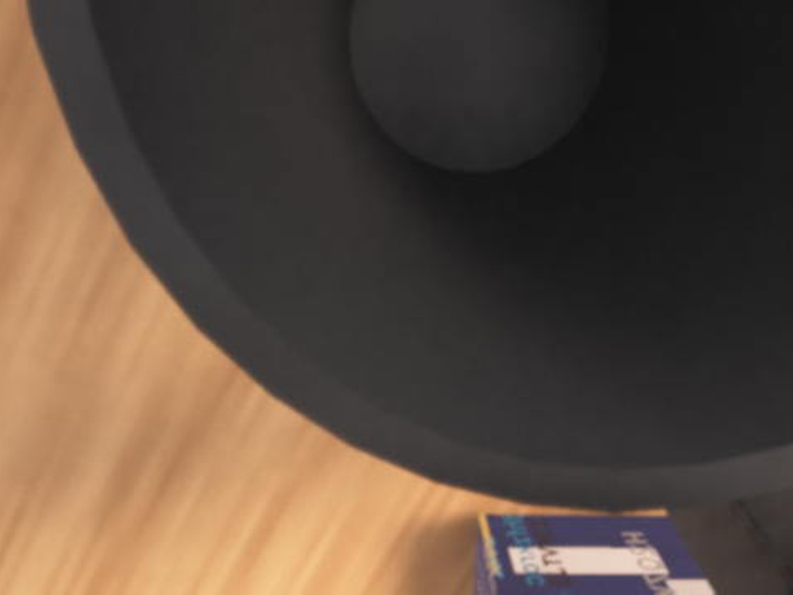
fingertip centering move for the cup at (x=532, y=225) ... right by 2.8 centimetres / up by 2.9 centimetres
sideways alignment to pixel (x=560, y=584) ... right by 3.8 centimetres
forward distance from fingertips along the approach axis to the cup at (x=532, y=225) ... 0.8 centimetres
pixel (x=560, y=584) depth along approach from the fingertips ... 1.6 centimetres
